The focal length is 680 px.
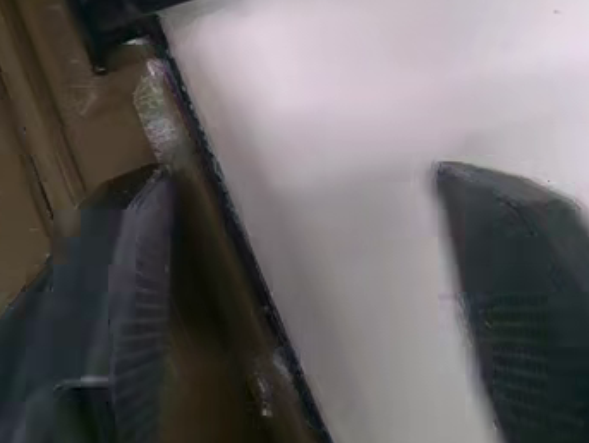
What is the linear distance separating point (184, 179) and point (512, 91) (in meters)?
0.060

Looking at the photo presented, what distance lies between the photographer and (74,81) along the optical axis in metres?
0.101

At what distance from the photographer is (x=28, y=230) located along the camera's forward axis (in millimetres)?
97

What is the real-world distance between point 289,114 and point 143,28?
28 mm

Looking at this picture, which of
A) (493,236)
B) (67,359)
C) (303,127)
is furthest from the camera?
(303,127)

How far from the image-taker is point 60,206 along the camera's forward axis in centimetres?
9.8

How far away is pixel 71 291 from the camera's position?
68 mm

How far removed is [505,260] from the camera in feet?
0.278

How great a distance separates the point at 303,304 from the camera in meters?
0.104

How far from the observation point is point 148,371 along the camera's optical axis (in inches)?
3.08

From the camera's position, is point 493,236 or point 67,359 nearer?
point 67,359

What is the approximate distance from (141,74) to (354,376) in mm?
56

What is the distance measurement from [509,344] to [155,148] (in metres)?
0.056

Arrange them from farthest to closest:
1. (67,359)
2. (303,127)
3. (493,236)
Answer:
(303,127) > (493,236) > (67,359)

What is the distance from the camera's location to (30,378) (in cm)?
6.0

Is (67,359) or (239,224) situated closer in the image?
(67,359)

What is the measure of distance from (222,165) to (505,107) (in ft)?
0.168

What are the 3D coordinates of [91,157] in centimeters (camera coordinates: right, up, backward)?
(-3.1, 1.0, -10.0)

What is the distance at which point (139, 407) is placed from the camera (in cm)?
7.2

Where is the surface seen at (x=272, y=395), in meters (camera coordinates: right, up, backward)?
(-0.004, -0.025, -0.100)

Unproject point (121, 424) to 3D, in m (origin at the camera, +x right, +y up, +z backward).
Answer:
(-0.016, -0.019, -0.064)

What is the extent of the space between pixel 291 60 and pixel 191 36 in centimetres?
1.7
